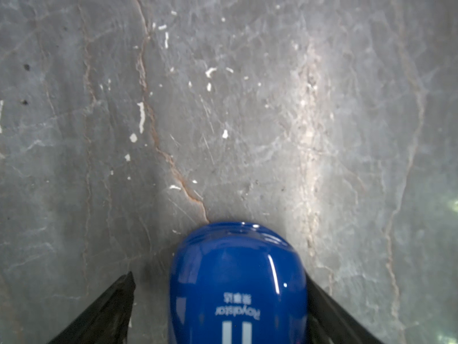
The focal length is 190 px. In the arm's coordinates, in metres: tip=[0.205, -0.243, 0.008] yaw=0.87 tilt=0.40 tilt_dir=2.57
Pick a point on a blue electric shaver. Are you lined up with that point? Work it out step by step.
Blue electric shaver: pixel (236, 283)
Where the gripper would land: (212, 282)
Error right in the picture ≈ 0.010 m
Error up in the picture ≈ 0.015 m
Picture right, in the arm's axes = (cos(yaw), sin(yaw)) = (cos(0.87), sin(0.87)) = (0.645, 0.764)
Picture up, in the arm's axes = (-sin(yaw), cos(yaw)) = (-0.764, 0.645)
Move = error right * picture right + error up * picture up = 0.010 * (0.645, 0.764) + 0.015 * (-0.764, 0.645) = (-0.005, 0.017) m
Goal = tip + move = (0.205, -0.243) + (-0.005, 0.017) = (0.200, -0.226) m
Distance to move = sqrt((-0.005)^2 + 0.017^2) = 0.018 m
Lined up (within 0.02 m)? 0.018 < 0.02, so yes
